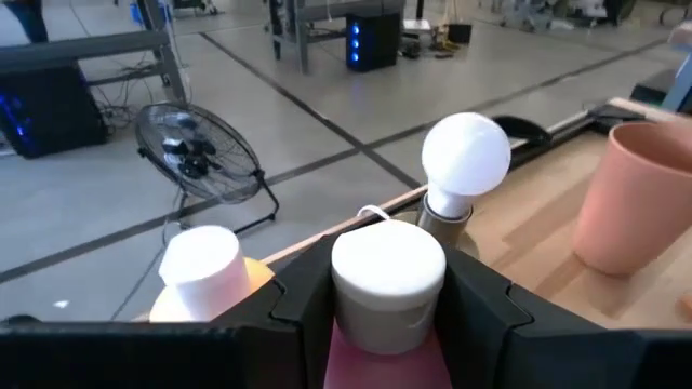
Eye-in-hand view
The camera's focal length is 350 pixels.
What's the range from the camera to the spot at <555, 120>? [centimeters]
approximately 253.7 cm

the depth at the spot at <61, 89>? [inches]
approximately 78.6 in

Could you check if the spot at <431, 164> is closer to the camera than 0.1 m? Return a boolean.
false

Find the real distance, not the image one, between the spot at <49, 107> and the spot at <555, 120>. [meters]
approximately 3.290 m

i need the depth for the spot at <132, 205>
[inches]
approximately 68.7 in

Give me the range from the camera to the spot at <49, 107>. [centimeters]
approximately 201.0 cm

